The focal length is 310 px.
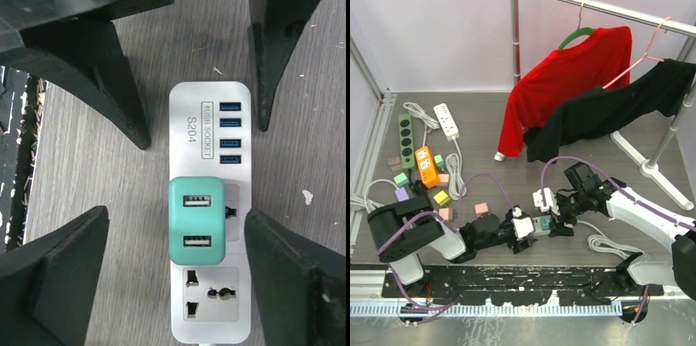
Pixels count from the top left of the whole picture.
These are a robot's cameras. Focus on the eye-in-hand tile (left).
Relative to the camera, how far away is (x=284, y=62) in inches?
5.56

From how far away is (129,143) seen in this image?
0.216 metres

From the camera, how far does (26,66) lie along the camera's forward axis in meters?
0.126

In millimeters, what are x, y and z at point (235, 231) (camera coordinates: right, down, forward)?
(37, 35, 184)

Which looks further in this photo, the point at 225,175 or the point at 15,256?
the point at 225,175

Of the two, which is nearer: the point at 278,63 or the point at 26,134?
the point at 278,63

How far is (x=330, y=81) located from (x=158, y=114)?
0.119 m

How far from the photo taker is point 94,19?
0.159 metres

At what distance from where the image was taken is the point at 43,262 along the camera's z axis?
84mm

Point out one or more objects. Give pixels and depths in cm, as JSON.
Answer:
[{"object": "small teal plug", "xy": [197, 220], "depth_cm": 13.8}]

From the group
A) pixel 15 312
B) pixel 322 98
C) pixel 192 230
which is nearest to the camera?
pixel 15 312

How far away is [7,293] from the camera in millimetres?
67

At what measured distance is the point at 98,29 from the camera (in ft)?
0.533

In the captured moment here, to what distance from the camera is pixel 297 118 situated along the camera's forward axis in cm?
21.1

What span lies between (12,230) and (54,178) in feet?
0.159

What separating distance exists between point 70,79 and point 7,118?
0.346 feet

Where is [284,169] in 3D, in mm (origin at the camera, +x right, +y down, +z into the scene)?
(77, -3, 213)
